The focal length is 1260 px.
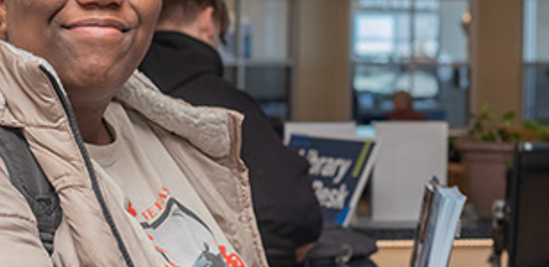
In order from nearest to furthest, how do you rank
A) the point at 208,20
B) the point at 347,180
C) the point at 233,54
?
the point at 208,20, the point at 347,180, the point at 233,54

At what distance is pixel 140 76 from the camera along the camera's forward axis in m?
1.78

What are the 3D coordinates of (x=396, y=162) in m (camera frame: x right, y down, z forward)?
(0.43, 0.10, 4.48)

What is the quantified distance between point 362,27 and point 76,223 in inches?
587

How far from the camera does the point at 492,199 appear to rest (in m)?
4.72

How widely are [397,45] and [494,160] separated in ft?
37.9

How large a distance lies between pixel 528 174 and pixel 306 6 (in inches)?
473

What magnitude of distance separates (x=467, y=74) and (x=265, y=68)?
2.63 metres

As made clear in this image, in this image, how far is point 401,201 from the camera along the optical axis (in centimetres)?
450

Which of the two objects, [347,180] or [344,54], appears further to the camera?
[344,54]

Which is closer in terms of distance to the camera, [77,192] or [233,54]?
[77,192]

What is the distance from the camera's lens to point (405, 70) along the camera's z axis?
16.1m

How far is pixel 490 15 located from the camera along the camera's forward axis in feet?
52.0

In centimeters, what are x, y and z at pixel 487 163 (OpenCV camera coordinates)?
(79, 11, 470)

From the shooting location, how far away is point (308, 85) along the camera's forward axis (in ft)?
51.0

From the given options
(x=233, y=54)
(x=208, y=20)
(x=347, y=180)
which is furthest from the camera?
(x=233, y=54)

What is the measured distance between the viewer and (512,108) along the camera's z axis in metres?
15.9

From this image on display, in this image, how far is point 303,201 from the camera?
10.4 feet

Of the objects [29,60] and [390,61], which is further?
[390,61]

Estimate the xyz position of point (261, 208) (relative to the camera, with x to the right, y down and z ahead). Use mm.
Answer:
(-31, 187, 3139)

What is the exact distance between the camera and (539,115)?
1579cm

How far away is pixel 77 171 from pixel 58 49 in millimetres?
196

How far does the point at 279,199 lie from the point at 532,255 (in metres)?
0.91
